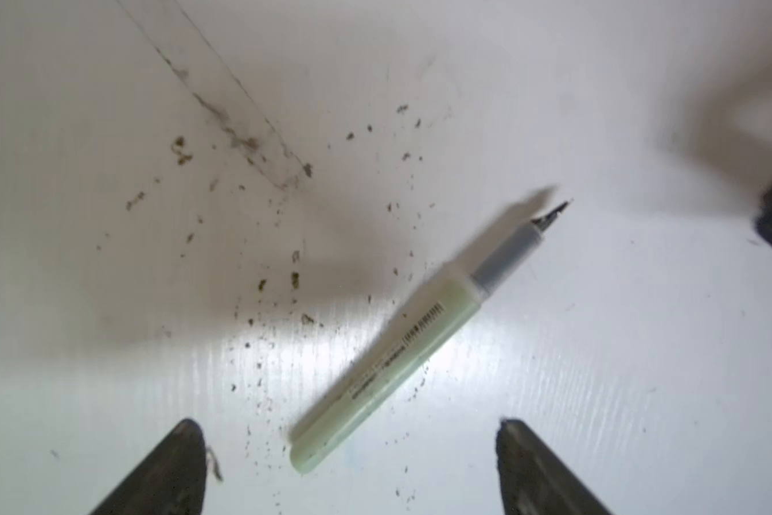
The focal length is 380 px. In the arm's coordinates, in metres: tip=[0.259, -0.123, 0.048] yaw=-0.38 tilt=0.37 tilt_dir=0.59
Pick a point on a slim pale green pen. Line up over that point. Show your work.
Slim pale green pen: at (402, 352)
Going straight down, the gripper lands at: (330, 364)
Error right in the image ≈ 0.025 m
Error up in the image ≈ 0.001 m
Image right, in the arm's axes = (cos(yaw), sin(yaw)) = (cos(-0.38), sin(-0.38)) = (0.929, -0.371)
Image up, in the arm's axes = (-sin(yaw), cos(yaw)) = (0.371, 0.929)
Move = error right × image right + error up × image up = 0.025 × (0.929, -0.371) + 0.001 × (0.371, 0.929) = (0.024, -0.008) m
New position = tip + move = (0.259, -0.123) + (0.024, -0.008) = (0.283, -0.131) m
Distance to move = √(0.024² + (-0.008)²) = 0.025 m
Lined up before the move (within 0.02 m)? 0.025 ≥ 0.02, so no
